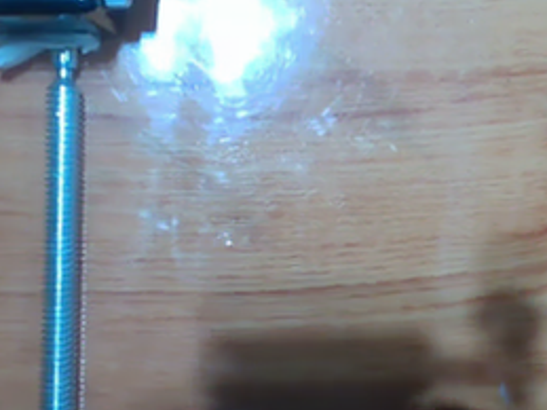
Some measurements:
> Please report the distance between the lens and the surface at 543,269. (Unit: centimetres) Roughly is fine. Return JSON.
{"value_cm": 44}
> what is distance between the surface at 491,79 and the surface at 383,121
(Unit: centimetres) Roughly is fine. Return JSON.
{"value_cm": 5}
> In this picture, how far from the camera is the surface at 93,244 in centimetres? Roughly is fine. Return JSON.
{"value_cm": 42}
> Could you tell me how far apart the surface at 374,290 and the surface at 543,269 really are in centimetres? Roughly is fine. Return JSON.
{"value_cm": 8}
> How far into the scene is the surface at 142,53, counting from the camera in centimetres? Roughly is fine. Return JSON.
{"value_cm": 42}
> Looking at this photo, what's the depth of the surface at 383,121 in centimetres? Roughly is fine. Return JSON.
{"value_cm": 43}
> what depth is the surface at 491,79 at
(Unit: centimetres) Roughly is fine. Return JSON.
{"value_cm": 43}
